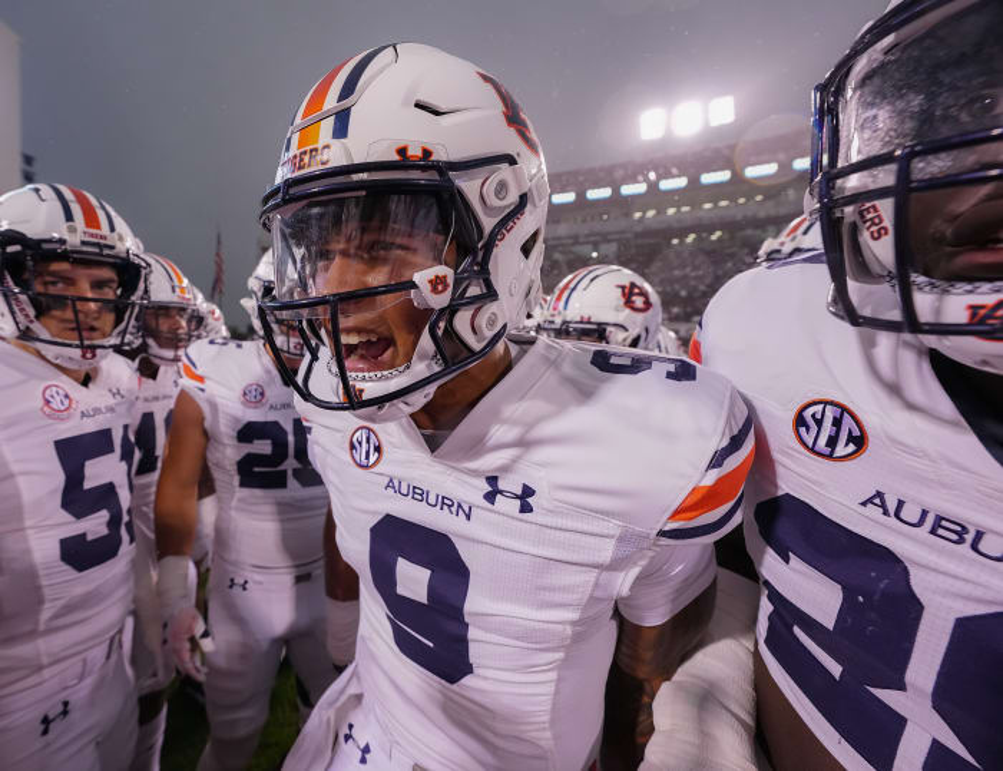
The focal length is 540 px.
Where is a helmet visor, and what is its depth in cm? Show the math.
Pixel: (357, 248)
Opposite edges: (275, 273), (453, 221)
Apparent size = sqrt((453 - 275)^2 + (273 - 221)^2) = 185 px
Real size: about 18.5 cm
Distance from the camera = focal length * real size / apparent size = 540 * 18.5 / 185 = 54.0 cm
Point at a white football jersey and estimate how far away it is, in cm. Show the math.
Pixel: (257, 456)
Opposite edges: (222, 338), (288, 565)
Apparent size = sqrt((288 - 222)^2 + (565 - 338)^2) = 236 px
Real size: about 50.7 cm
Distance from the camera = focal length * real size / apparent size = 540 * 50.7 / 236 = 116.0 cm
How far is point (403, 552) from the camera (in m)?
0.597
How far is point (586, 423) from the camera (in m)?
0.542
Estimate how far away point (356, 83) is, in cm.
55.9
